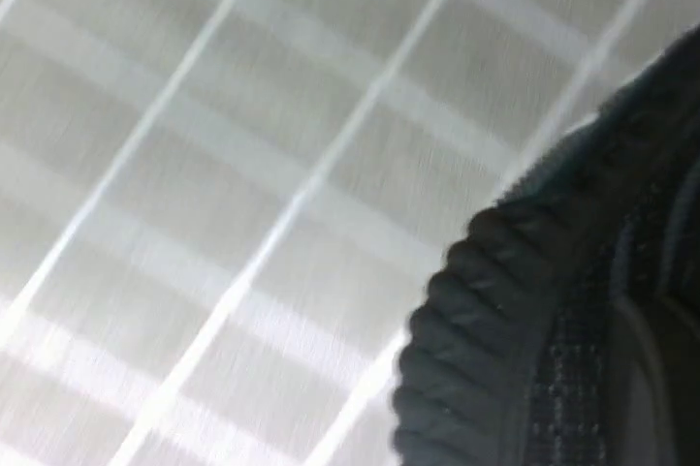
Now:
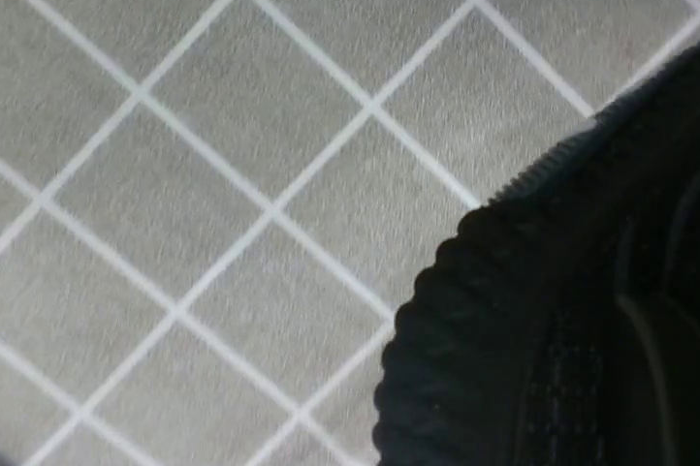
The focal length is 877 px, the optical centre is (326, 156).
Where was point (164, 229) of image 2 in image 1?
out of view
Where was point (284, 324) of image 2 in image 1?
out of view
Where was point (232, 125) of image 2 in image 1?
out of view
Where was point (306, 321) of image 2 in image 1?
out of view
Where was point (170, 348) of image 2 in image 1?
out of view
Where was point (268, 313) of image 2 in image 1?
out of view
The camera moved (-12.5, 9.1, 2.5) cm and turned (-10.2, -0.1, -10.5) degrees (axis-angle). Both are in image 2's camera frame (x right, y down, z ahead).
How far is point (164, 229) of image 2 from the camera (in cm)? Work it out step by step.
In image 1: out of view, so can't triangulate
Depth ≈ 24.1 cm
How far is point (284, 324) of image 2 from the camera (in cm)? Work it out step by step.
In image 1: out of view, so can't triangulate
Depth ≈ 24.8 cm
